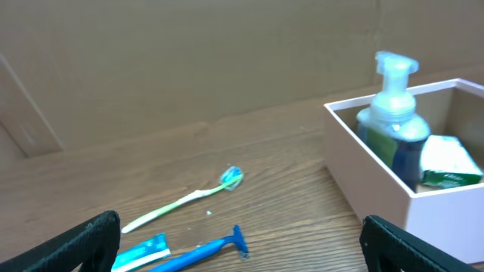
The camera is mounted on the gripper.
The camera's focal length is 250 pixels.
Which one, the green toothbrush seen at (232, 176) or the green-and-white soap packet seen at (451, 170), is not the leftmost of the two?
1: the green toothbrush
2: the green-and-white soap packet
2: the green-and-white soap packet

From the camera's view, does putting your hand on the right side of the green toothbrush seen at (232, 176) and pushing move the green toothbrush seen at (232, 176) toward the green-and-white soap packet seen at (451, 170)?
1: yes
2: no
2: no

